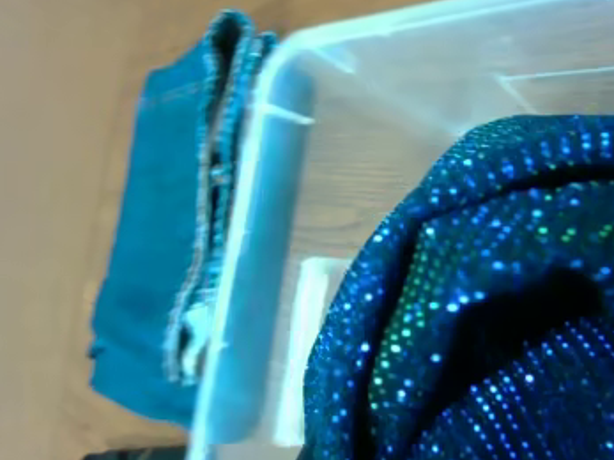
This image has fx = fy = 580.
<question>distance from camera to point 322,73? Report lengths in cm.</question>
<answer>25.7</answer>
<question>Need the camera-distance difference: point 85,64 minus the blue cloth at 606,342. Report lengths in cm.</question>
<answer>68.9</answer>
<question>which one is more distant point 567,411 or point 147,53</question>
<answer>point 147,53</answer>
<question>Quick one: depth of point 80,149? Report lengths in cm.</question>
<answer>75.7</answer>
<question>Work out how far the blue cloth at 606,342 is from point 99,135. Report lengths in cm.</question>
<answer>77.8</answer>
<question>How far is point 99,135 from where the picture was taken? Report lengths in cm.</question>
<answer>76.9</answer>
